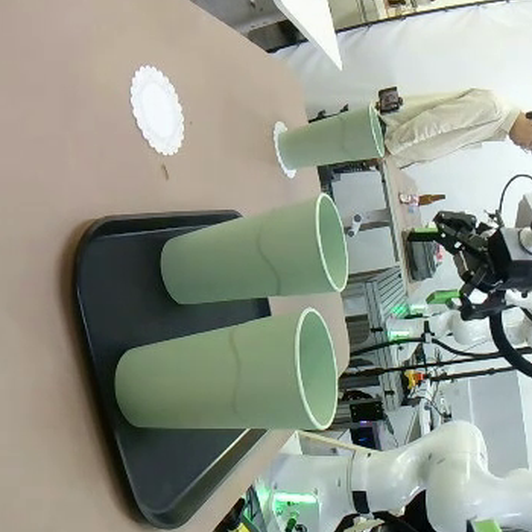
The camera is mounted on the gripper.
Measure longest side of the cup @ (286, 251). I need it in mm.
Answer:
I'd put the cup @ (286, 251) at 167 millimetres.
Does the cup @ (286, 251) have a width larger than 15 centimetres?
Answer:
no
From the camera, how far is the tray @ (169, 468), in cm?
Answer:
Roughly 46.0 centimetres.
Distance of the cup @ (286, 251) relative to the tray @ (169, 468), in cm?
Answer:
They're about 21.3 centimetres apart.
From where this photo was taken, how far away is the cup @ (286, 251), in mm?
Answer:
That's 422 millimetres.
